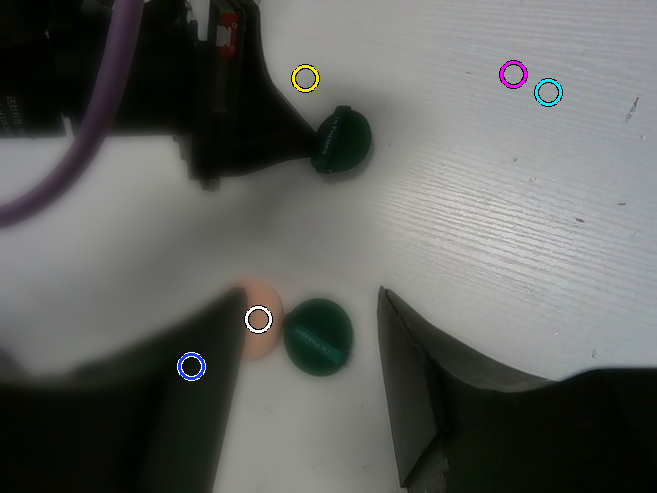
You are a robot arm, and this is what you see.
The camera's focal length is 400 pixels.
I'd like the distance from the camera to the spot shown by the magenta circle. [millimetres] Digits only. 254
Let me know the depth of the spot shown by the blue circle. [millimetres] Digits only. 89
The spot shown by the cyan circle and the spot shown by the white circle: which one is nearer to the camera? spot shown by the cyan circle
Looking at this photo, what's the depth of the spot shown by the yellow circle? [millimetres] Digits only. 318
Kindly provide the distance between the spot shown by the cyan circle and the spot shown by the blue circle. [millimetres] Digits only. 258
